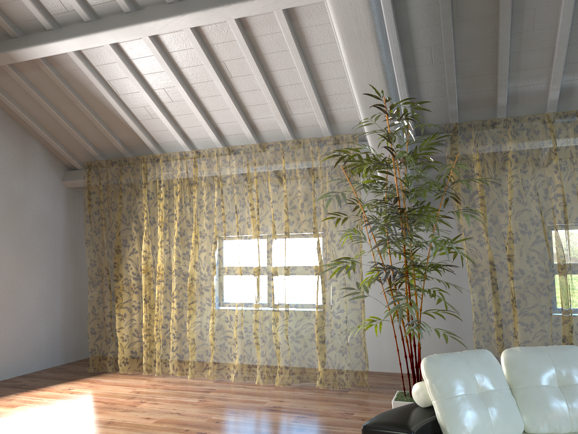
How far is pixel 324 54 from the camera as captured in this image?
4.47m

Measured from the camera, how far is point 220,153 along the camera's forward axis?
14271 mm

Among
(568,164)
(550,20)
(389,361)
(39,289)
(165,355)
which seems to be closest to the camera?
(550,20)

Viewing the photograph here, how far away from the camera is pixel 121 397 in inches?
190

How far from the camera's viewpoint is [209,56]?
4.64m

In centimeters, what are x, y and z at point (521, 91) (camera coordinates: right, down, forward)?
(210, -113, 453)

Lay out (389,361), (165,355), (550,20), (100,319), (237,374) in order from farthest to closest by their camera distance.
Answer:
(100,319)
(165,355)
(237,374)
(389,361)
(550,20)

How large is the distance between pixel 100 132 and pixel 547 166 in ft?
27.8

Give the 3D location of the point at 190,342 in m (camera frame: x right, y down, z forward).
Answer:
(-4.18, 5.30, 21.22)

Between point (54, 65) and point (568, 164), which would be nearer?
point (54, 65)

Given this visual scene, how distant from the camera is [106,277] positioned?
620 inches

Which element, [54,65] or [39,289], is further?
[39,289]

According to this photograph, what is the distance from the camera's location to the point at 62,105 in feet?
18.4

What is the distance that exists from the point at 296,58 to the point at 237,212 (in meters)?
10.00

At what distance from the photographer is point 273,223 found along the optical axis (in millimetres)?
19239

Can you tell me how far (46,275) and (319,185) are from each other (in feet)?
24.7

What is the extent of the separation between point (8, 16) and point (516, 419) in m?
5.12

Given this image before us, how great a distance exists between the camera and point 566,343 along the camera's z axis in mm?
13016

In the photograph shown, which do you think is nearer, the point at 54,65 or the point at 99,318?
the point at 54,65

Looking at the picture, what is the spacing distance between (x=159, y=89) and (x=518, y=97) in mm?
3497

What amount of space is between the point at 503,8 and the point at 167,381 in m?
4.75

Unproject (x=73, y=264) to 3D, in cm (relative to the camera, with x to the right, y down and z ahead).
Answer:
(-290, 63, 673)

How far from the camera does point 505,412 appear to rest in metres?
2.47
